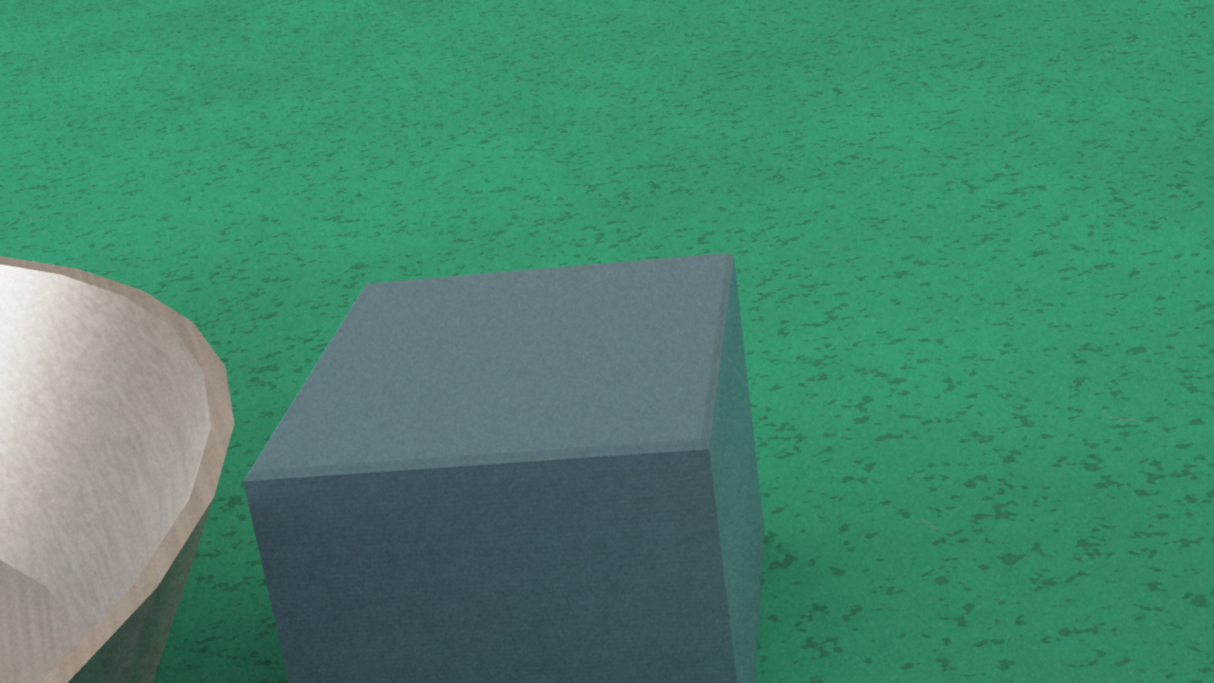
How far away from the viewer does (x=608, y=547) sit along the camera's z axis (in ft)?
0.720

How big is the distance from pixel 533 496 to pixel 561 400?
1.6 centimetres

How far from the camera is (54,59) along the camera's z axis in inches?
27.33

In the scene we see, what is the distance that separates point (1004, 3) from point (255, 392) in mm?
311

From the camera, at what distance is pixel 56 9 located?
2.595 feet

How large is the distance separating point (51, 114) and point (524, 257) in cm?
25.7

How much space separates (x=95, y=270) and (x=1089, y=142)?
24.1cm

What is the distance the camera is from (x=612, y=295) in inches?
10.22

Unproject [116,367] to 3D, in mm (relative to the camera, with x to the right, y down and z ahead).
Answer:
(-76, 4, 289)

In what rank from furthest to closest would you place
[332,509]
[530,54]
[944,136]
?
1. [530,54]
2. [944,136]
3. [332,509]

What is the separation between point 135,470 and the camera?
0.275 meters

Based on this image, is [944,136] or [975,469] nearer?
[975,469]

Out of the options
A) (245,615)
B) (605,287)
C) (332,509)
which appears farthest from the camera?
(245,615)

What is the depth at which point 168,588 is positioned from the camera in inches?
8.30

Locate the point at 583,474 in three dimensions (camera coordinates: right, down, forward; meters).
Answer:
(-0.003, 0.015, 0.216)

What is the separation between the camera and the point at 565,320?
0.253 meters

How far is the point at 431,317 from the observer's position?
0.261 m

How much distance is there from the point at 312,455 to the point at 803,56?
0.359 m

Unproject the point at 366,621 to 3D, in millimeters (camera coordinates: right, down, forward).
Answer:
(-29, 34, 227)

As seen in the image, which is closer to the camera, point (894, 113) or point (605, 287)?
point (605, 287)

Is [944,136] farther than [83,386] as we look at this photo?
Yes

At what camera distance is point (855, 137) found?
0.474 m
